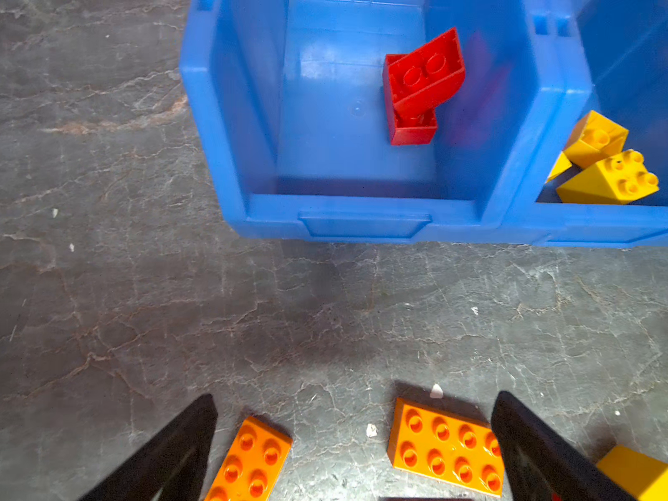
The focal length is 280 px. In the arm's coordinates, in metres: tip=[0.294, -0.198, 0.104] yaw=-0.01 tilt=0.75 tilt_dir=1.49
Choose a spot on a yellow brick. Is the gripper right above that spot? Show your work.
Yellow brick: pixel (642, 475)
Spot straight below the gripper: (341, 374)
Offset right in the picture ≈ 0.173 m
Offset up in the picture ≈ -0.049 m
Picture right, in the arm's axes = (cos(yaw), sin(yaw)) = (cos(-0.01), sin(-0.01)) = (1.000, -0.010)
Picture up, in the arm's axes = (-sin(yaw), cos(yaw)) = (0.010, 1.000)
Move = offset right × picture right + offset up × picture up = 0.173 × (1.000, -0.010) + (-0.049) × (0.010, 1.000) = (0.173, -0.051) m
Goal = tip + move = (0.294, -0.198) + (0.173, -0.051) = (0.467, -0.249) m
Distance to move = √(0.173² + (-0.051)²) = 0.180 m
Lined up (within 0.02 m)? 0.180 ≥ 0.02, so no
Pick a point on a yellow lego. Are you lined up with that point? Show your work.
Yellow lego: pixel (597, 138)
Spot straight below the gripper: (341, 374)
Offset right in the picture ≈ 0.194 m
Offset up in the picture ≈ 0.159 m
Picture right, in the arm's axes = (cos(yaw), sin(yaw)) = (cos(-0.01), sin(-0.01)) = (1.000, -0.010)
Picture up, in the arm's axes = (-sin(yaw), cos(yaw)) = (0.010, 1.000)
Move = offset right × picture right + offset up × picture up = 0.194 × (1.000, -0.010) + 0.159 × (0.010, 1.000) = (0.196, 0.157) m
Goal = tip + move = (0.294, -0.198) + (0.196, 0.157) = (0.490, -0.041) m
Distance to move = √(0.196² + 0.157²) = 0.251 m
Lined up (within 0.02 m)? 0.251 ≥ 0.02, so no
